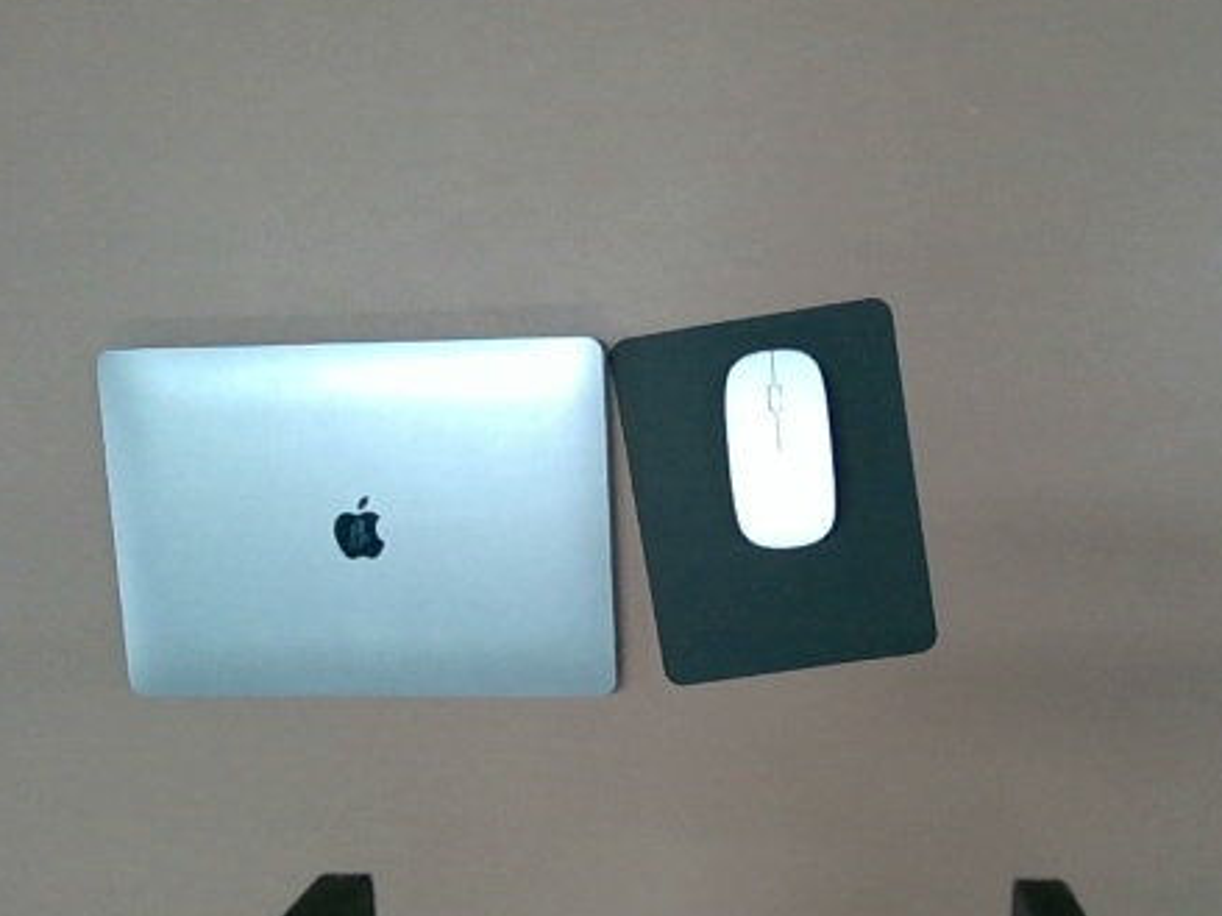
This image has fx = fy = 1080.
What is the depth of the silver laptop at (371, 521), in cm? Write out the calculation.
Physical size ≈ 30.2 cm
Endpoints: (116, 528), (609, 515)
Size in the image = √((609 − 116)² + (528 − 515)²) = 493 px
Distance from the camera = focal length × physical size ÷ size in the image = 1080 × 30.2 ÷ 493 = 66.2 cm
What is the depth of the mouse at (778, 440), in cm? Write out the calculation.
Physical size ≈ 11.2 cm
Endpoints: (770, 349), (789, 545)
Size in the image = √((789 − 770)² + (545 − 349)²) = 197 px
Distance from the camera = focal length × physical size ÷ size in the image = 1080 × 11.2 ÷ 197 = 61.4 cm
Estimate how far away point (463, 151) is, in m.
0.616
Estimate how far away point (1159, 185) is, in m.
0.602
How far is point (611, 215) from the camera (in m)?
0.616
